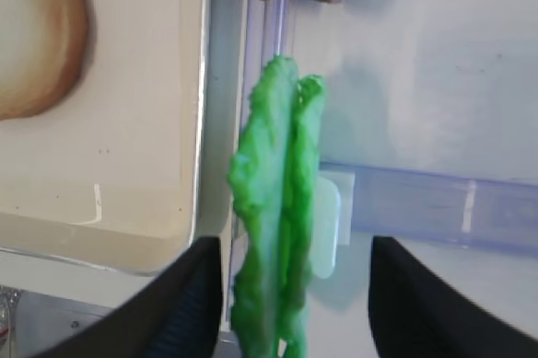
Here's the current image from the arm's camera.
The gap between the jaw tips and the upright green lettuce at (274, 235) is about 1.9 centimetres.
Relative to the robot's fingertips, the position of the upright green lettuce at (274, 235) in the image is higher.
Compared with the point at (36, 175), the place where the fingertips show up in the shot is lower.
